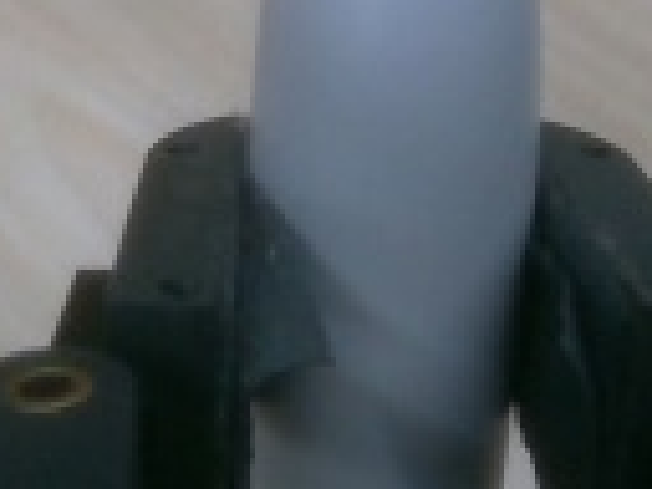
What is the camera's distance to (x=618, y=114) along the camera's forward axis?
0.774 feet

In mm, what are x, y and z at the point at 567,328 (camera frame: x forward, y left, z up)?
(84, -18, -6)

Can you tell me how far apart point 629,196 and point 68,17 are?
173 mm

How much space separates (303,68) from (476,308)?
0.02 m

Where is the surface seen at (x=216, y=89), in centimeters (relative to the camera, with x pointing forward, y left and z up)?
(23.1, 2.3, 3.3)

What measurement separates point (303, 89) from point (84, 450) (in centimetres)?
3.3

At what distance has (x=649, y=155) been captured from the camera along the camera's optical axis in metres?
0.23

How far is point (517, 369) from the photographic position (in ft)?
0.31

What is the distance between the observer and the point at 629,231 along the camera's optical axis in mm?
82

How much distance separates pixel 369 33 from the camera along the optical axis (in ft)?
0.26

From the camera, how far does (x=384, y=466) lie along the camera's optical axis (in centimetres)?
9.1

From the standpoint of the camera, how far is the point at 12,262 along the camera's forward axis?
0.713ft

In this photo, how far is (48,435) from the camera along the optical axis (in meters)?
0.06

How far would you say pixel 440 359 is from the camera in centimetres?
8.9

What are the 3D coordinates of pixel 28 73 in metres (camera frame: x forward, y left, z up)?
(0.230, 0.063, 0.036)

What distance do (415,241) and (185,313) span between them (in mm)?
21
